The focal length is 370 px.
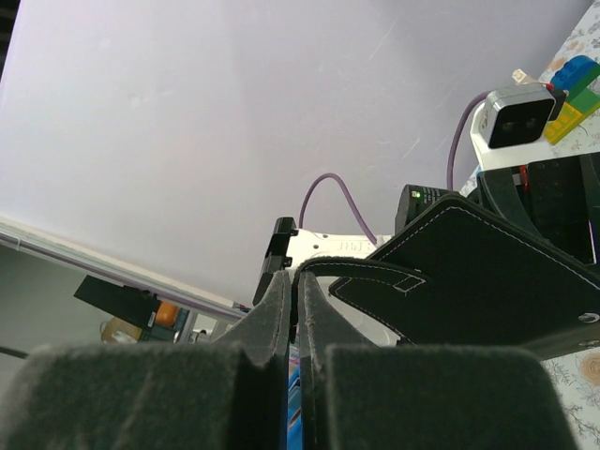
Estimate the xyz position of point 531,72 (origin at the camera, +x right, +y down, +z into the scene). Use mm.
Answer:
(505, -342, 795)

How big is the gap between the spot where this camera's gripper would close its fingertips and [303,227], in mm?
749

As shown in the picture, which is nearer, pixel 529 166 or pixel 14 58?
pixel 529 166

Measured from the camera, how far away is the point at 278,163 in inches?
32.52

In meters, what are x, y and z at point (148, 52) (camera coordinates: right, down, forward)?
(-0.298, -0.345, 0.715)

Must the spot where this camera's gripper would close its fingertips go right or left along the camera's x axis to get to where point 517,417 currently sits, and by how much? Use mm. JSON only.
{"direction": "right", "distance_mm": 19}

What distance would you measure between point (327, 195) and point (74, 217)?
23.11 inches

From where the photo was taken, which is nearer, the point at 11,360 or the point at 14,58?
the point at 14,58

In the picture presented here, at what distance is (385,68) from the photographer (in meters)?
0.766

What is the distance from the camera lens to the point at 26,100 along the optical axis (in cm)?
73.2

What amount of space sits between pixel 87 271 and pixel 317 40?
723 mm

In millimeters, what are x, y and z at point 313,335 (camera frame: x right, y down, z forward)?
(3, 24, 82)

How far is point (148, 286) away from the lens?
0.870m

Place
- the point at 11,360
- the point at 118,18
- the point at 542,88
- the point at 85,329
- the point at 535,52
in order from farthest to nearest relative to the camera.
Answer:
1. the point at 85,329
2. the point at 11,360
3. the point at 535,52
4. the point at 118,18
5. the point at 542,88

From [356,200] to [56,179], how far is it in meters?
0.676

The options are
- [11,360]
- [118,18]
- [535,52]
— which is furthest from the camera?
[11,360]

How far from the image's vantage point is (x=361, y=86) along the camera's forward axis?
776 mm

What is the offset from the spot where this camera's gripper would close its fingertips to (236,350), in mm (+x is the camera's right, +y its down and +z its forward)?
(-5, -8, -114)

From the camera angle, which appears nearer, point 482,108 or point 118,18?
point 482,108

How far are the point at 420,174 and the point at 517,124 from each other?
1.970 feet

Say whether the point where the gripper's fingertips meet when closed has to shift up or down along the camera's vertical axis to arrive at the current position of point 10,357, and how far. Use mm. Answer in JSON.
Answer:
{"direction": "down", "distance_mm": 918}

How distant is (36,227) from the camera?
33.10 inches

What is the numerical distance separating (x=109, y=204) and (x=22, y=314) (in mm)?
2754

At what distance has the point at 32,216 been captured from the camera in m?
0.830

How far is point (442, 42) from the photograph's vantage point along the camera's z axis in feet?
2.475

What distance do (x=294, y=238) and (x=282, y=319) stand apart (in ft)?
1.238

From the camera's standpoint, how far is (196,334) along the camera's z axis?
1.105 meters
